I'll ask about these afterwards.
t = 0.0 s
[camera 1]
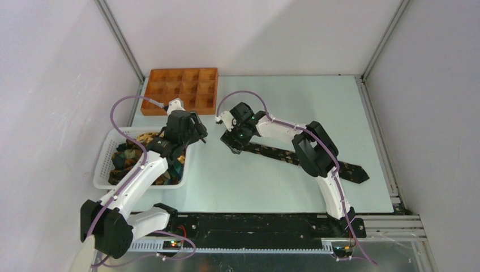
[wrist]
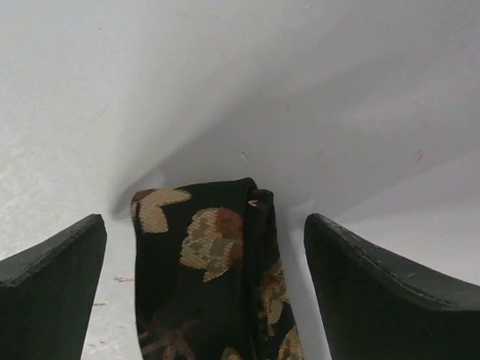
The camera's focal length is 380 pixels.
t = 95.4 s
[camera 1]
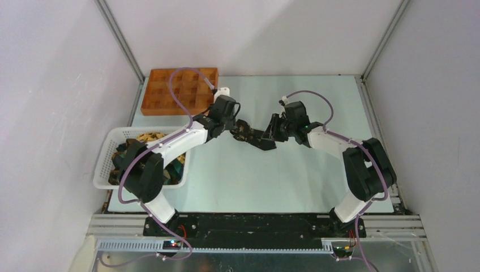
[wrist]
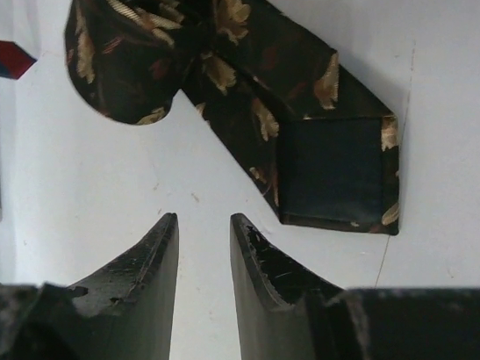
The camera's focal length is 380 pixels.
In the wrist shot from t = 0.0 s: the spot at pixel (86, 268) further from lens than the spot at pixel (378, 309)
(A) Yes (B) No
(A)
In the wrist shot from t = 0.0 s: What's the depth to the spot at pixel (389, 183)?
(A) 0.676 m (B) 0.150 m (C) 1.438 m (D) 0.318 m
(B)
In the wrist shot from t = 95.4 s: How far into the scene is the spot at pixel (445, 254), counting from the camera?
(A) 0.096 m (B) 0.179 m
(B)
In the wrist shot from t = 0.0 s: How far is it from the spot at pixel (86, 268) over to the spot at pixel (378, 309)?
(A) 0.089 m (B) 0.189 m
(A)
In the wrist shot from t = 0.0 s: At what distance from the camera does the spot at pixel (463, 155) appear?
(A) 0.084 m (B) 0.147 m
(B)
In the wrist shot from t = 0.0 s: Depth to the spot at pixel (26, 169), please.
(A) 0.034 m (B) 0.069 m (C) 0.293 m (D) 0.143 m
(D)
